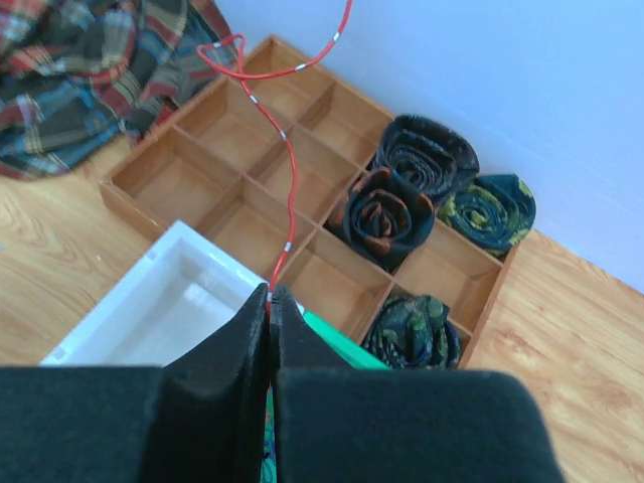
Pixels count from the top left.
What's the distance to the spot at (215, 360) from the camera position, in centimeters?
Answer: Judging by eye, the spot at (215, 360) is 8.0 cm from the camera.
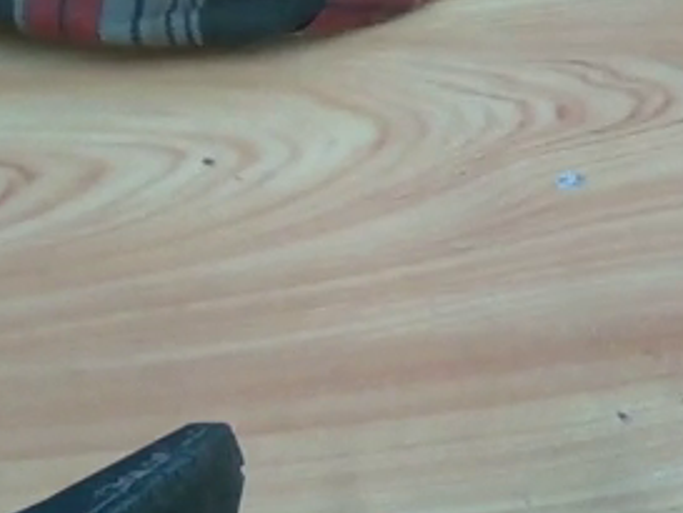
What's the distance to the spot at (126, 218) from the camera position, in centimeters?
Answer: Judging by eye, the spot at (126, 218) is 26.7 cm from the camera.
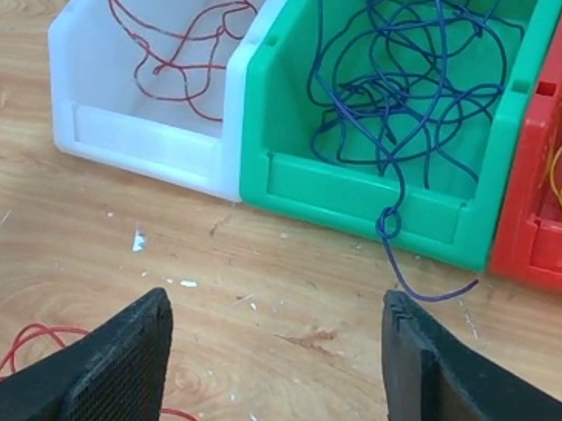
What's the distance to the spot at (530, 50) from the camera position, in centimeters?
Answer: Judging by eye, the spot at (530, 50) is 26.6 cm from the camera.
